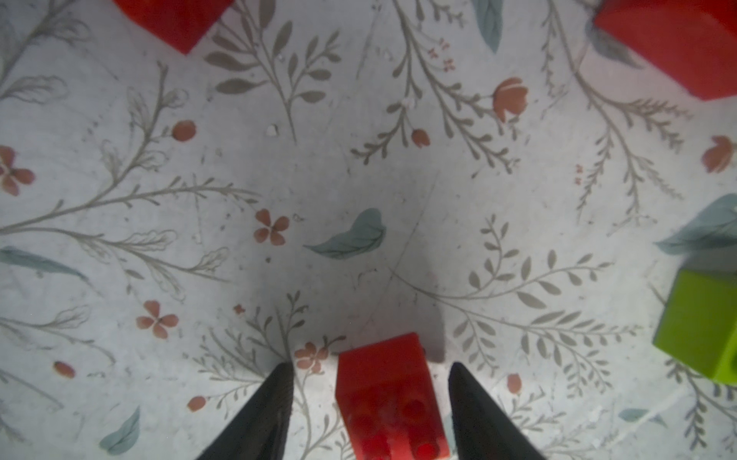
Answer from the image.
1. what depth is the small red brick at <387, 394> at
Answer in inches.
3.2in
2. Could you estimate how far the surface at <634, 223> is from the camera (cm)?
9.4cm
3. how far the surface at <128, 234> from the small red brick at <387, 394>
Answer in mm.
101mm
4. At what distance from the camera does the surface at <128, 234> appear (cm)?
8.9cm
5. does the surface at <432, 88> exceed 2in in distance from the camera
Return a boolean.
True
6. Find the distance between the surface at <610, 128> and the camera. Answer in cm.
8.7cm
